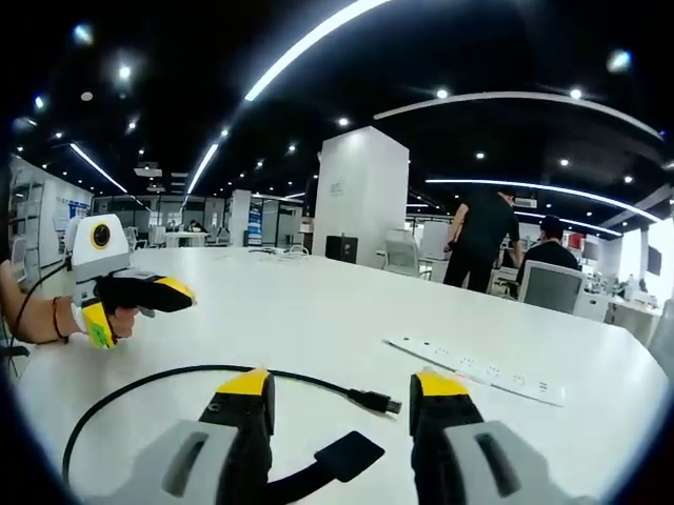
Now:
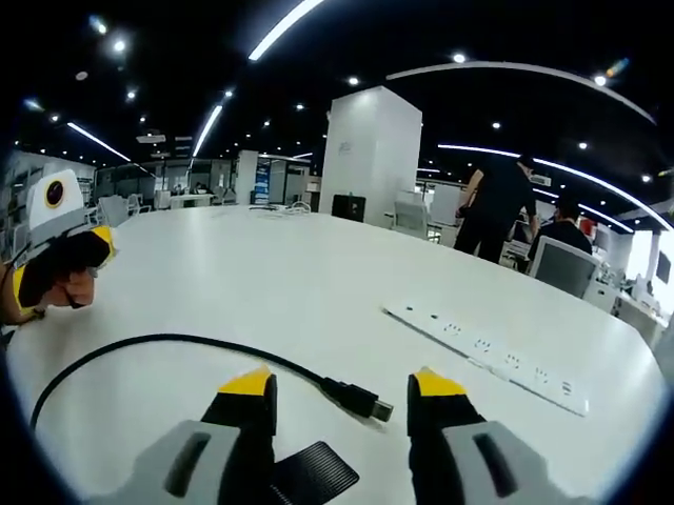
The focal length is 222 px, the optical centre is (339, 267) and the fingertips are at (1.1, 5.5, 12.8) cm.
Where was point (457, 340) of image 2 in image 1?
[446, 359]
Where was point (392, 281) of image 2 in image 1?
[390, 317]
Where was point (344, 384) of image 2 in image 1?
[364, 392]
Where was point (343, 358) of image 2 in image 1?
[349, 377]
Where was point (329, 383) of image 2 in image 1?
[352, 392]
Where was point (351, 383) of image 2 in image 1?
[369, 390]
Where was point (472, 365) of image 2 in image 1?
[458, 376]
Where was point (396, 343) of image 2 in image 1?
[397, 364]
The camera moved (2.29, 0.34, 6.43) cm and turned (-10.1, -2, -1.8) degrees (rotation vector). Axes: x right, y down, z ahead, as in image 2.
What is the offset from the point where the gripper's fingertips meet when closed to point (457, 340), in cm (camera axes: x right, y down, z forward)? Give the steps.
Same point in image 1: (446, 359)
Lens distortion: too large to triangulate
Depth ≈ 21.3 cm
Right of the camera ≈ 13.1 cm
Down from the camera ≈ 8.1 cm
From the fingertips = (right, down, depth) − fingertips = (13.1, 8.1, 21.3) − (1.1, 5.5, 12.8) = (12.0, 2.6, 8.5) cm
Between the fingers? no
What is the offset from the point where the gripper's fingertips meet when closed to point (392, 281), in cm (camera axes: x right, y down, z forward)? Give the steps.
Same point in image 1: (390, 317)
Lens distortion: small
Without the rotation = (390, 317) rotated by (10.1, 2, 1.8) degrees = (396, 279)
Disparity in x = 396 − 392 = 4 px, too small to triangulate
Depth ≈ 36.7 cm
Right of the camera ≈ 8.9 cm
Down from the camera ≈ 2.4 cm
From the fingertips = (right, down, depth) − fingertips = (8.9, 2.4, 36.7) − (1.1, 5.5, 12.8) = (7.8, -3.1, 23.9) cm
Between the fingers? no
